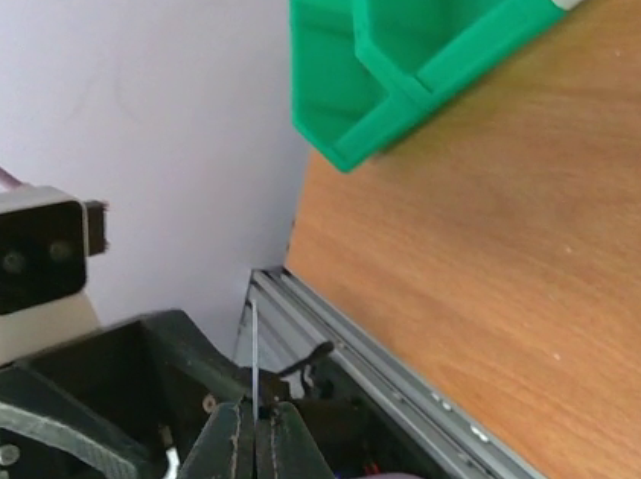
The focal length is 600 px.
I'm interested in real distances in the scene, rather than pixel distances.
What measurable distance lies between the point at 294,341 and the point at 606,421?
36.3 centimetres

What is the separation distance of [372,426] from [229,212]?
0.35m

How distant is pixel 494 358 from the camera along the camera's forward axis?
397 mm

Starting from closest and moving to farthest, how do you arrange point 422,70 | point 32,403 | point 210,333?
point 32,403, point 422,70, point 210,333

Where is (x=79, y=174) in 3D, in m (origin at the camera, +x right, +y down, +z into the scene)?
(-0.270, -0.073, 0.644)

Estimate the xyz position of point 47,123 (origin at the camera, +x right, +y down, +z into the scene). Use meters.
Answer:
(-0.294, -0.125, 0.614)

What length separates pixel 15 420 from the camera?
0.589ft

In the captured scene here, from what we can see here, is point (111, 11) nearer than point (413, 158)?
No

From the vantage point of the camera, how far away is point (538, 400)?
364 millimetres

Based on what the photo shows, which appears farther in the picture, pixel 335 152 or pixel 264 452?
pixel 335 152

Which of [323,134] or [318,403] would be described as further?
[323,134]

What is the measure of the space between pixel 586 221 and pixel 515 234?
0.169 ft

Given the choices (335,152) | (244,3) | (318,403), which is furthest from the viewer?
(244,3)

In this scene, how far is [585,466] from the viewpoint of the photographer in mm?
332

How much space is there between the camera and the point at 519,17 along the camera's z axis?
357mm

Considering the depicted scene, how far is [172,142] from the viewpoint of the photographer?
0.68 metres

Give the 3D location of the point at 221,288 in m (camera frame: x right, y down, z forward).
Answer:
(-0.128, 0.062, 0.764)

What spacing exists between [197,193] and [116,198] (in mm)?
95

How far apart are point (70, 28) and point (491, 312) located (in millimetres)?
498

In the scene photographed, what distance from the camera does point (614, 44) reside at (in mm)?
345

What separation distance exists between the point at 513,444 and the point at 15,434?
291mm

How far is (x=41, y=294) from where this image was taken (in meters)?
0.22

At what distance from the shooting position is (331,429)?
1.524ft
